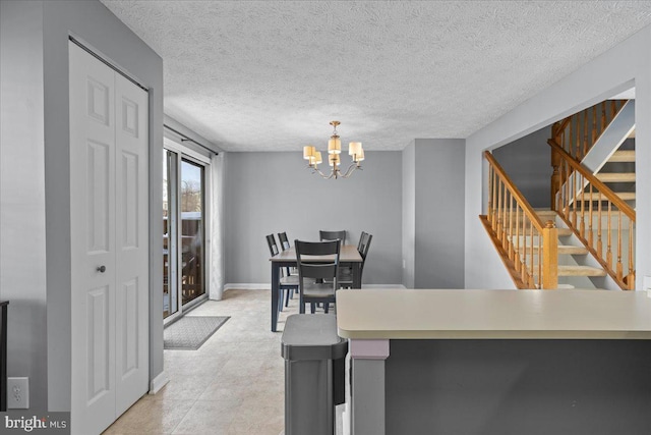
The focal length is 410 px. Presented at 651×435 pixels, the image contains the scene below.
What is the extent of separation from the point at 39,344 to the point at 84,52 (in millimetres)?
1363

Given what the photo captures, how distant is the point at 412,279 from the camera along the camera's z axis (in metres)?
5.80

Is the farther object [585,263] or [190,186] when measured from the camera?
[190,186]

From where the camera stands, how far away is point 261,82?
3.23m

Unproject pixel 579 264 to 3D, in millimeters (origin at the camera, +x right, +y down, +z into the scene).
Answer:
(2571, 474, 4145)

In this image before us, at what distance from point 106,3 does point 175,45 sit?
52cm

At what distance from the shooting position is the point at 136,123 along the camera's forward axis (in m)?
2.52

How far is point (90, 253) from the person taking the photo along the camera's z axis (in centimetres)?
204

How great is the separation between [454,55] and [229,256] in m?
4.88

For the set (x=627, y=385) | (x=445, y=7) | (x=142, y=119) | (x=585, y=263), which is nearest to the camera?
(x=627, y=385)

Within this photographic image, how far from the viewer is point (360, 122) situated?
4.64 meters

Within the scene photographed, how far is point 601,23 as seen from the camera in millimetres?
2240

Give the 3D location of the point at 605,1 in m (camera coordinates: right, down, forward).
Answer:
(1.38, -1.06, 2.02)

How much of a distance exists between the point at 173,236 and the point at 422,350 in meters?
3.94

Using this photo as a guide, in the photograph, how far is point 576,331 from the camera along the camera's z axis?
1194mm

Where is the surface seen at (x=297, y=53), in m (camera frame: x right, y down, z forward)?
(-0.18, -1.07, 2.67)

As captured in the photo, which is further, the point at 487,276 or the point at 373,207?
the point at 373,207

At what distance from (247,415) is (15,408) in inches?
46.3

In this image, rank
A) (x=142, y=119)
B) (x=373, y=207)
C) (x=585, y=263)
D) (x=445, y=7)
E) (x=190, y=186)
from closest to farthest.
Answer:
(x=445, y=7), (x=142, y=119), (x=585, y=263), (x=190, y=186), (x=373, y=207)

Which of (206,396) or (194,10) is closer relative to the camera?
(194,10)

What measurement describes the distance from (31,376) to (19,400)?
11cm

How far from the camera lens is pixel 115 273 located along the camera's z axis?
2.26 meters

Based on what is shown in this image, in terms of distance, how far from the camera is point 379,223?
21.3 ft
